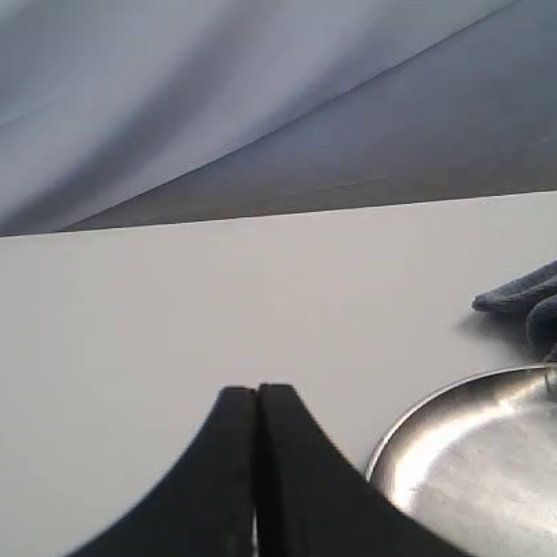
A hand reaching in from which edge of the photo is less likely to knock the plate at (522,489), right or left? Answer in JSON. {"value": "left"}
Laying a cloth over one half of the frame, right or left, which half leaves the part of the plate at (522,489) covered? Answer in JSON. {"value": "right"}
